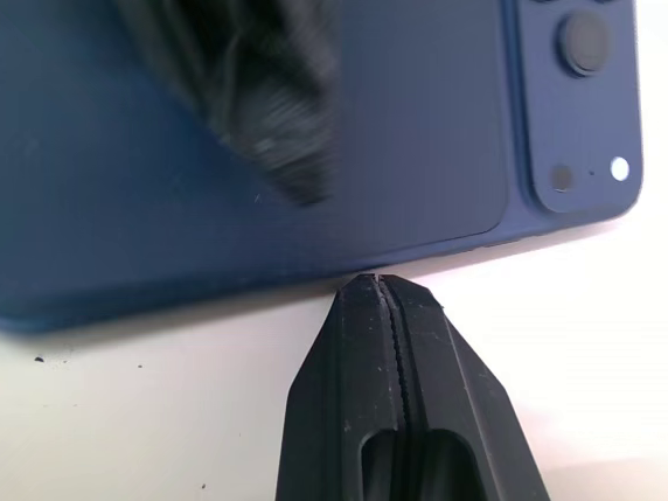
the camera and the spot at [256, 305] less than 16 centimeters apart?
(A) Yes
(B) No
(A)
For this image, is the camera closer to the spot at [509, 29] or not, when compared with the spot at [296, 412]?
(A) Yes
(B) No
(B)
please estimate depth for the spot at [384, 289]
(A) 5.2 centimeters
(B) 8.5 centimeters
(B)
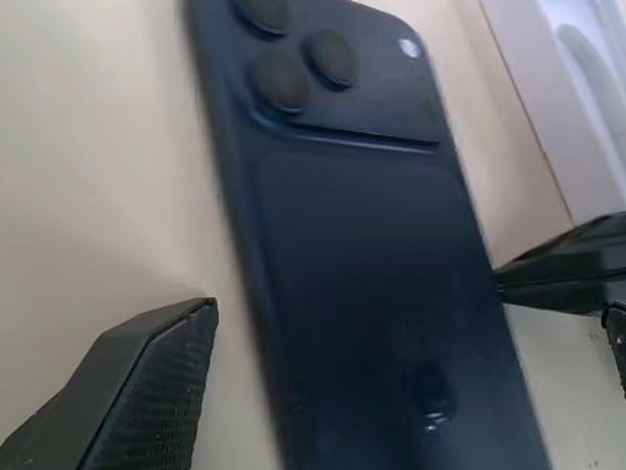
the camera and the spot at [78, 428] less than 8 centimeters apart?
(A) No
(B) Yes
(B)
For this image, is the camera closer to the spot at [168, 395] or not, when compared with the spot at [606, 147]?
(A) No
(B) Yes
(B)
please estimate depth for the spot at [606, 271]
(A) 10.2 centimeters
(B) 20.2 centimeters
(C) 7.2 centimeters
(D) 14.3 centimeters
(D)
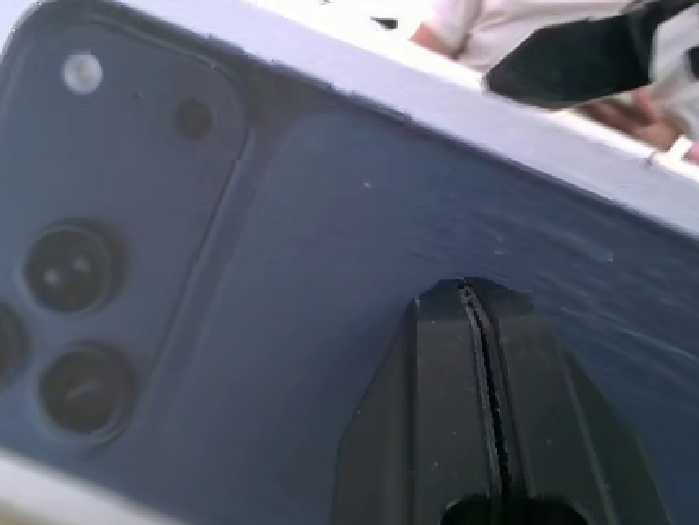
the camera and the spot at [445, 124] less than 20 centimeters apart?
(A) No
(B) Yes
(B)
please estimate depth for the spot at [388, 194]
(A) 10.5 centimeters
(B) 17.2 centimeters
(A)
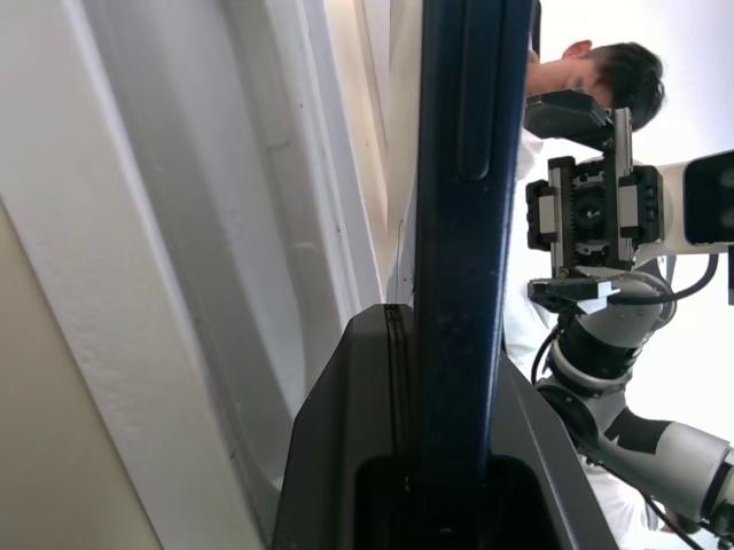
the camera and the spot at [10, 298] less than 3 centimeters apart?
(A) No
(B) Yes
(A)
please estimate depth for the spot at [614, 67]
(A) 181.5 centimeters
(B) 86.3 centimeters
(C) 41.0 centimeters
(B)
